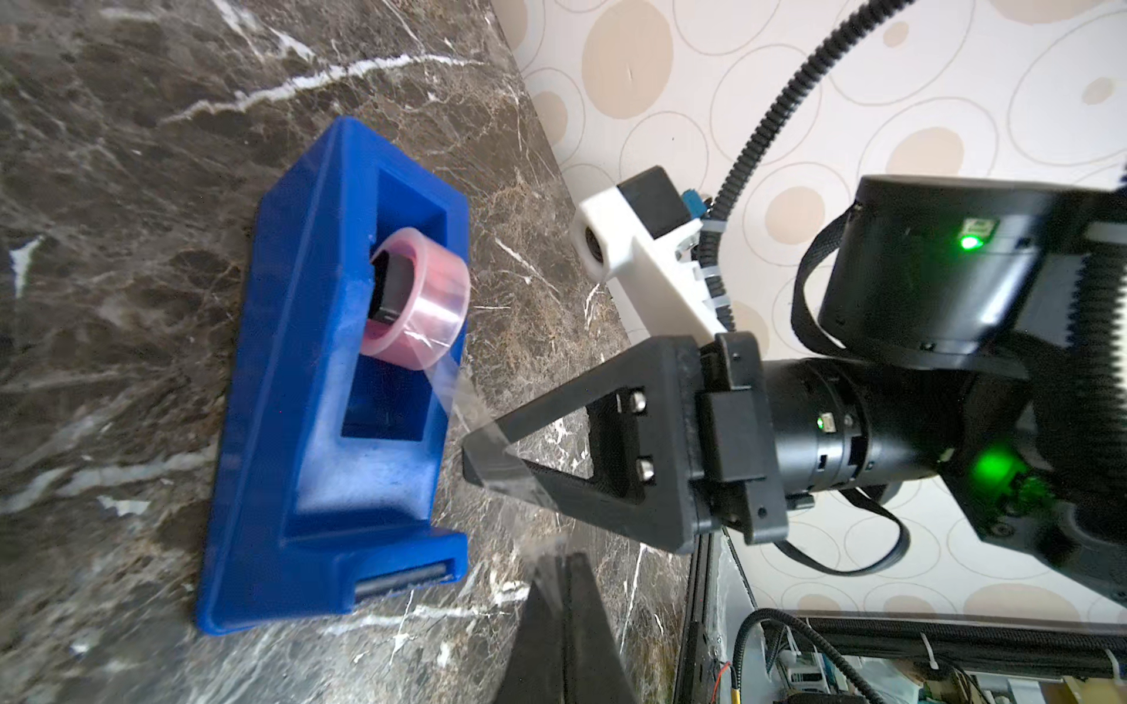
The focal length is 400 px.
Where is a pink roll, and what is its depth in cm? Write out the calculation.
Location: (428, 305)
Edges: (408, 368), (426, 237)
Size in pixels = √((426 − 408)² + (368 − 237)²) = 132 px
Actual size ≈ 4.1 cm
Distance = focal length × actual size / size in pixels = 400 × 4.1 / 132 = 12.4 cm
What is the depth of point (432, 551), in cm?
11.8
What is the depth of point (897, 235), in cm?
13.9
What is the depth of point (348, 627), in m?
0.154
